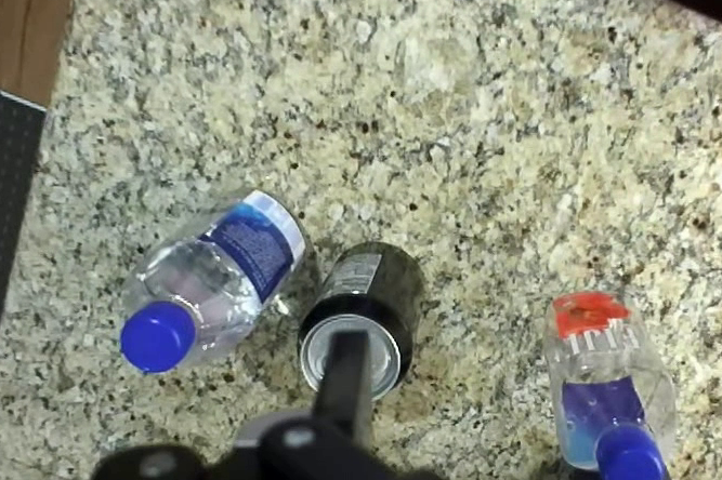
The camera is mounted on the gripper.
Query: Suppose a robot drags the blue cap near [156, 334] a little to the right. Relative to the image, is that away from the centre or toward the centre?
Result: toward the centre
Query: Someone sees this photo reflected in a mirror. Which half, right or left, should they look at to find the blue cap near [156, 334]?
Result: right
